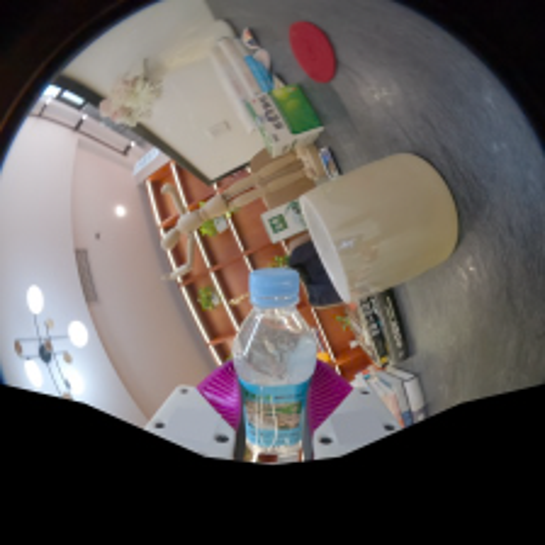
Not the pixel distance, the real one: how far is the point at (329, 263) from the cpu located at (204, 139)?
not in frame
